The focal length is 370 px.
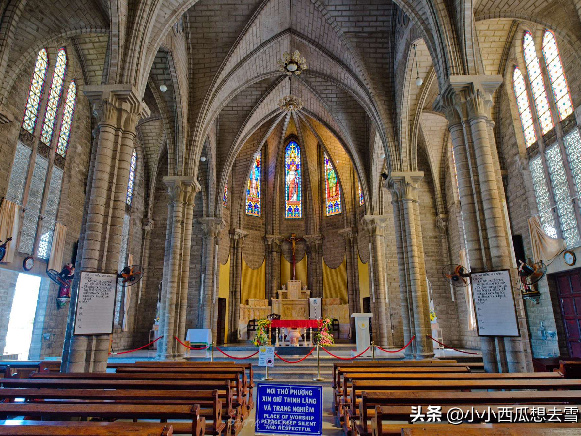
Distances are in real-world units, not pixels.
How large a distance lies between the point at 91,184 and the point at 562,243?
1363 centimetres

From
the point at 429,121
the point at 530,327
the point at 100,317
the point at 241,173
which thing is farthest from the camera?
the point at 241,173

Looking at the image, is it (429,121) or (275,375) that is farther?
(429,121)

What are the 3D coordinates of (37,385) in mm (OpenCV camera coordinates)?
(-3133, 2065, 4455)

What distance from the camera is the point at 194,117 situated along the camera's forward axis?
47.2 ft

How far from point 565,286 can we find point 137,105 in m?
13.9

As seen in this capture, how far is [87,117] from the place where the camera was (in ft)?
50.1

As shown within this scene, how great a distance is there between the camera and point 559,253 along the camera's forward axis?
1199cm

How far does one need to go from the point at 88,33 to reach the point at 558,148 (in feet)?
52.2

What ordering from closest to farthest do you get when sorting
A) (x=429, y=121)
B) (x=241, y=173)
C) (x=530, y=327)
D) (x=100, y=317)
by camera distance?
(x=100, y=317)
(x=530, y=327)
(x=429, y=121)
(x=241, y=173)

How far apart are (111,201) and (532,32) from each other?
14490 millimetres

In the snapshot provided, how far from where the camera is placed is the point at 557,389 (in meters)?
5.23

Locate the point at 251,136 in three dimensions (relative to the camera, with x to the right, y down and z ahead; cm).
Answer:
(-246, -519, 2315)

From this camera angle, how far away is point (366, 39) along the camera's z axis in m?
14.0

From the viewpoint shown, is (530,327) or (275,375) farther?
(530,327)

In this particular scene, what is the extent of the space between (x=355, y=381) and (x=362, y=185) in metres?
14.9

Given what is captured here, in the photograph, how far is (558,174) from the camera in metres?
12.2

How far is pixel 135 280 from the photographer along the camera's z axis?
7.94 metres

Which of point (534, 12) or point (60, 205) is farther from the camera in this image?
point (60, 205)

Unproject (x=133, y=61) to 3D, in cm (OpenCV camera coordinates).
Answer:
(-368, -367, 852)

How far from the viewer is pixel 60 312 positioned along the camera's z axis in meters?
13.3

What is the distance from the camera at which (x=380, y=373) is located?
5704 millimetres

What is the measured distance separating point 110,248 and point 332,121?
15.4m
